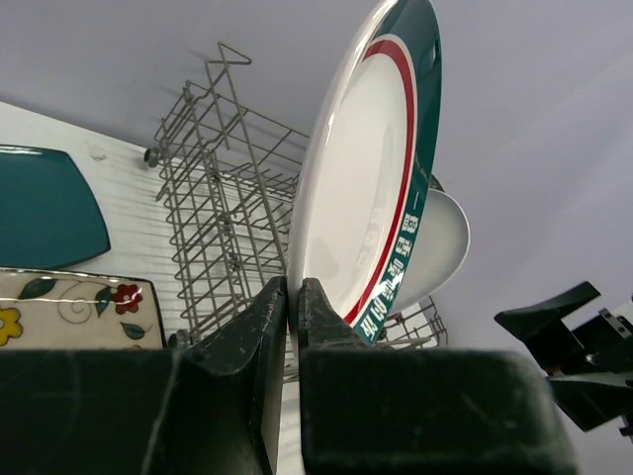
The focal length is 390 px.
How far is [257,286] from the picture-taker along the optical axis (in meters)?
0.685

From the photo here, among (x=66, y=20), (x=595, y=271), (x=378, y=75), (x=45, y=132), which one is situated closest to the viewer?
(x=378, y=75)

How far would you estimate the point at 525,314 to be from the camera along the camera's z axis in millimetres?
439

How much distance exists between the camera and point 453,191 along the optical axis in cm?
112.4

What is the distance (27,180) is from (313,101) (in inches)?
18.51

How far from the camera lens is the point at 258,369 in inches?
2.75

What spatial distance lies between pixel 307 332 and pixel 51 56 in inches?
24.32

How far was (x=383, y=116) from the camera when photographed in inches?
8.43

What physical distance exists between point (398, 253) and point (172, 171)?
1.617 ft

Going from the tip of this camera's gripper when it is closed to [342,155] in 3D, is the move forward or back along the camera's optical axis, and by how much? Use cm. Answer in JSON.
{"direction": "forward", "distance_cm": 4.2}

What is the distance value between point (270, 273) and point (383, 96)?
53.4 centimetres

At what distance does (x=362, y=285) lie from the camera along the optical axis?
246 millimetres

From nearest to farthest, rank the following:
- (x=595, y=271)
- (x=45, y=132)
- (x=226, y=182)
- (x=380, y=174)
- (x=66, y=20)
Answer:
(x=380, y=174) < (x=66, y=20) < (x=45, y=132) < (x=226, y=182) < (x=595, y=271)

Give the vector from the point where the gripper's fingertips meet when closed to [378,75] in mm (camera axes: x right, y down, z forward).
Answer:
(40, -100, 45)

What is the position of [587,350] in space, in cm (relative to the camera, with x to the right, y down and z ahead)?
(31.1, 12.3, 43.0)

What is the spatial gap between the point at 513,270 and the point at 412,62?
91.3 cm

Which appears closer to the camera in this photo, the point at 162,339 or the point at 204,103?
the point at 162,339

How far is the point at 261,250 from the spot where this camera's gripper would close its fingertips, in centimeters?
54.9

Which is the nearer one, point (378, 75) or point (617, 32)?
point (378, 75)

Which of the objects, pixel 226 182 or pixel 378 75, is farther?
pixel 226 182

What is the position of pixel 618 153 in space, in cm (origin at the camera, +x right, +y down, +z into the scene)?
(70.2, -19.8, 87.1)

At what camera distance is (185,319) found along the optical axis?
0.556 meters

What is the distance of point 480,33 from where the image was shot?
0.716 meters

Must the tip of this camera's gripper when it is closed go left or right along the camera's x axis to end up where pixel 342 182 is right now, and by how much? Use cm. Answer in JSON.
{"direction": "right", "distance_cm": 2.3}

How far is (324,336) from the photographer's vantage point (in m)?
0.086

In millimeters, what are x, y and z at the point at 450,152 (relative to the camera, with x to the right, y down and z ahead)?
(370, -231, 1012)

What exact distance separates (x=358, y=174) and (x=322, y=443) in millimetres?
191
